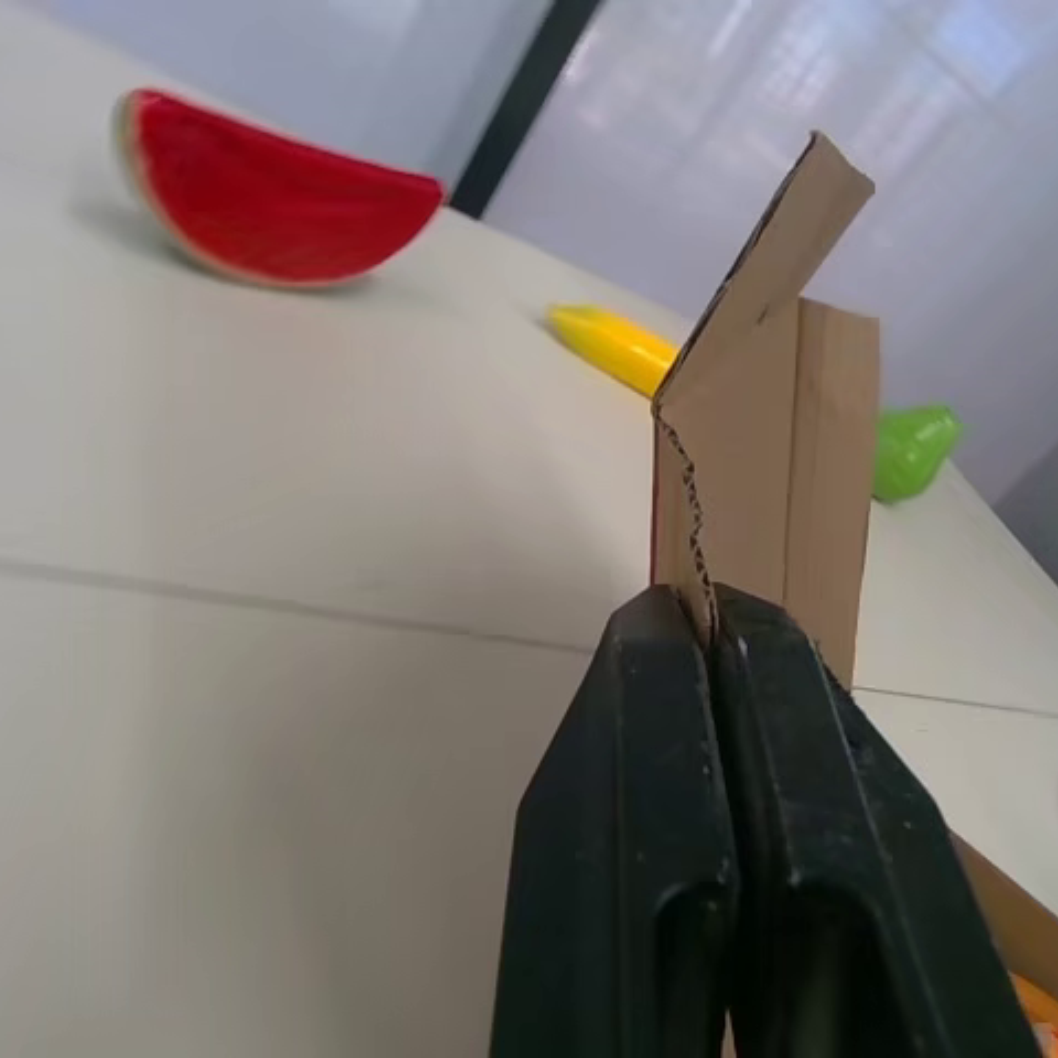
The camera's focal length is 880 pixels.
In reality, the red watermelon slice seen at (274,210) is 6.2 cm wide.
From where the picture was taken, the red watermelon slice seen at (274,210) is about 37.1 cm away.
